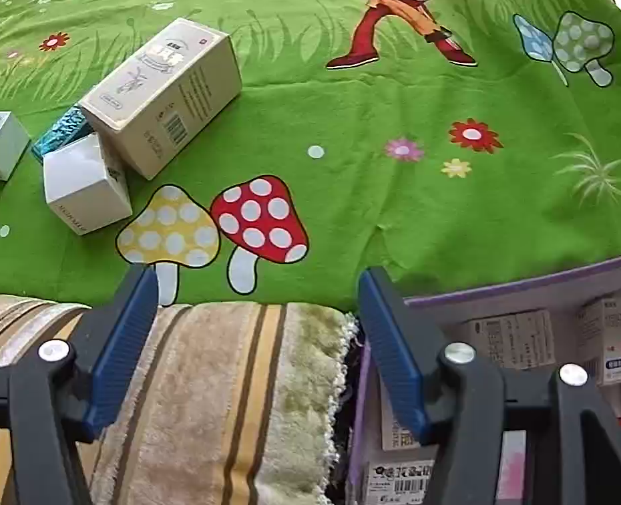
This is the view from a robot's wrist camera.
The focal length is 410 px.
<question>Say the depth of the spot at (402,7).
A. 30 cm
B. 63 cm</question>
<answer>A</answer>
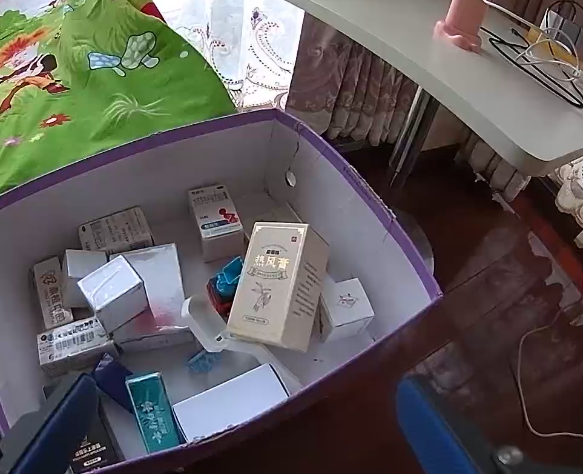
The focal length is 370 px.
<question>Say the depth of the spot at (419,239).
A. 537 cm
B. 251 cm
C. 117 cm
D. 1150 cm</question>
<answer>C</answer>
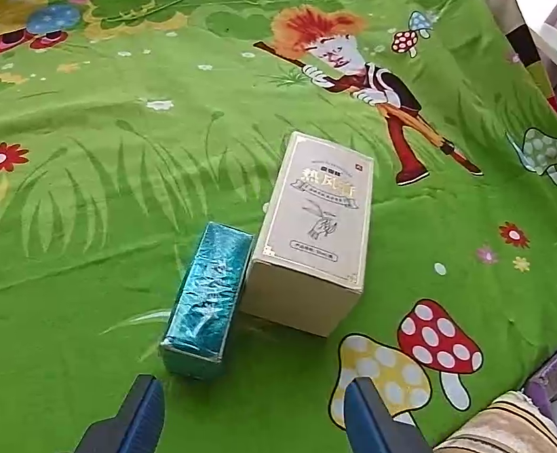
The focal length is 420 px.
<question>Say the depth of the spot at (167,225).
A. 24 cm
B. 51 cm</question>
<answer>A</answer>
